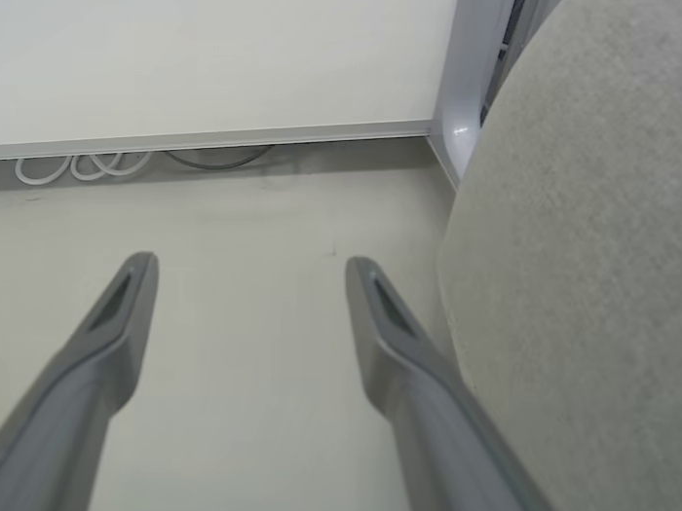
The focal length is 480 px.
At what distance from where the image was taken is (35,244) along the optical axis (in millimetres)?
482

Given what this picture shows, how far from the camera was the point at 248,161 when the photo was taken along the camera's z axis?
60.0cm

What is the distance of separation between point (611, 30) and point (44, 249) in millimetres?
518

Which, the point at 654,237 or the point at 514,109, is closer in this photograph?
the point at 654,237

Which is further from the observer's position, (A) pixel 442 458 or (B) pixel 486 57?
(B) pixel 486 57

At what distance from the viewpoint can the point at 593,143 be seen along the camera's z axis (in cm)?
17.5

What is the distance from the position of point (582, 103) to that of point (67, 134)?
0.489 m

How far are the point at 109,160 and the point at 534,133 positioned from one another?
0.529 metres

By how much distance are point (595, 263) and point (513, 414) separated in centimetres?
8.4

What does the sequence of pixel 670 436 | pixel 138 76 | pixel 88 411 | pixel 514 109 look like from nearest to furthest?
pixel 88 411
pixel 670 436
pixel 514 109
pixel 138 76

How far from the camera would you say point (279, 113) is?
1.649 ft

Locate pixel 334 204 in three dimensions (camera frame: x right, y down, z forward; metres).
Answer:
(-0.009, -0.060, 0.561)

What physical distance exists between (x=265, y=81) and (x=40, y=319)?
0.325 metres

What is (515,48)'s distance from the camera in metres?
0.502

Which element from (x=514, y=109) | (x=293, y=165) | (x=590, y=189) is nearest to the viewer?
(x=590, y=189)

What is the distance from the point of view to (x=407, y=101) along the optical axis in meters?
0.520

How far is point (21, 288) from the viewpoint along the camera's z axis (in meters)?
0.440

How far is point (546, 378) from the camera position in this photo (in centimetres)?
19.4

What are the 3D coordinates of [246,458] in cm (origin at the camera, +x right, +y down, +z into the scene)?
(-7.2, 15.4, 35.6)

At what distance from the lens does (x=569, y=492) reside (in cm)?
17.7

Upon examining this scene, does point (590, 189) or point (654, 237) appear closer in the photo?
point (654, 237)

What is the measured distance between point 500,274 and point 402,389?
169 mm

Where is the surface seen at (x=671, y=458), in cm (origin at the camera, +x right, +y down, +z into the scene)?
(8.3, 5.2, 13.5)
